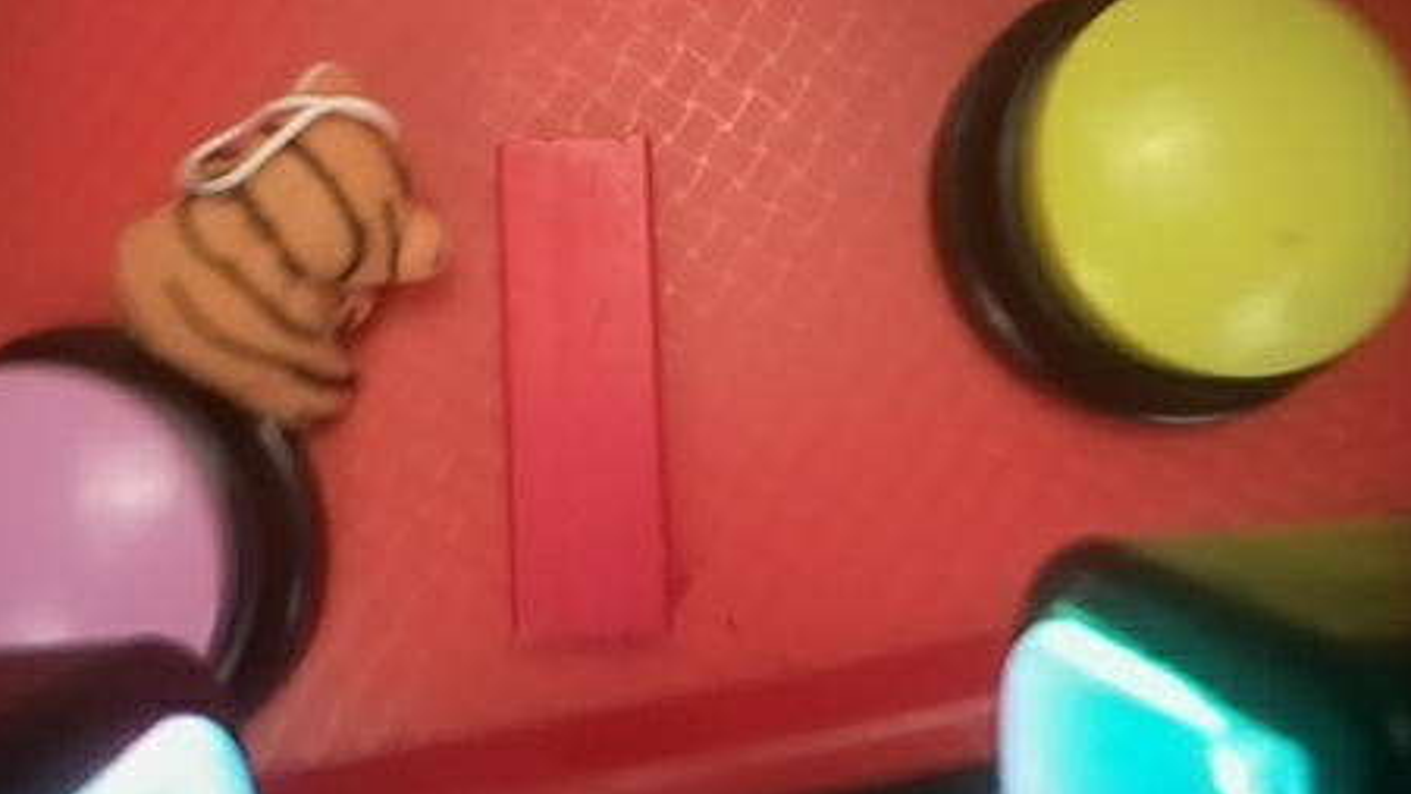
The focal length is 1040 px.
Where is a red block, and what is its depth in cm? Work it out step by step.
Position in the image: (581, 384)
Endpoints: (571, 139), (593, 643)
Apparent size = sqrt((593 - 571)**2 + (643 - 139)**2) = 504 px
True size ~ 9.6 cm
Distance from the camera = focal length * true size / apparent size = 1040 * 9.6 / 504 = 19.8 cm
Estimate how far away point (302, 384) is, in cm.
20.1
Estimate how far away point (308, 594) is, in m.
0.203
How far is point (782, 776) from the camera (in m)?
0.192
